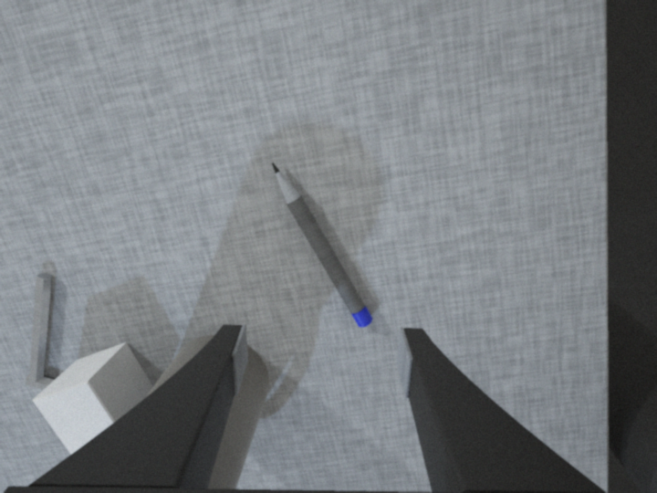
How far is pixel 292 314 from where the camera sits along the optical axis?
0.277 metres

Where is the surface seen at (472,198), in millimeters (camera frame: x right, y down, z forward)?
(81, -27, 244)

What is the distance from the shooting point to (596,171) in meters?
0.234

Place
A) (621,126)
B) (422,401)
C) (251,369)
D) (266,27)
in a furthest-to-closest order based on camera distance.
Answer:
1. (621,126)
2. (251,369)
3. (266,27)
4. (422,401)

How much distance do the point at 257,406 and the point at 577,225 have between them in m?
0.214

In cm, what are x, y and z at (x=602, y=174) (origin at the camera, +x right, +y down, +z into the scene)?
(14.9, -3.9, 23.5)

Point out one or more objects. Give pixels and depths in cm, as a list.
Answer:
- hex key (40,333): 28.7 cm
- block (93,394): 25.4 cm
- pen (324,251): 25.1 cm

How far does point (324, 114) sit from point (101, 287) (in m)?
0.181

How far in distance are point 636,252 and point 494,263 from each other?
105.4 centimetres

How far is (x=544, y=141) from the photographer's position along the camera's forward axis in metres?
0.232

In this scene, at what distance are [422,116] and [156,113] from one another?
0.484 ft

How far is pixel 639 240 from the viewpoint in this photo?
1062 mm

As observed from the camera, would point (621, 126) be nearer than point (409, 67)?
No

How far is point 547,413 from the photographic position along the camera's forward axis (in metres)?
0.285

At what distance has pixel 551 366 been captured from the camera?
274mm

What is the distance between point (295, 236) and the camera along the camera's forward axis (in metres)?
0.260

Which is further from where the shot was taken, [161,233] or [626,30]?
[626,30]

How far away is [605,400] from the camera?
279mm
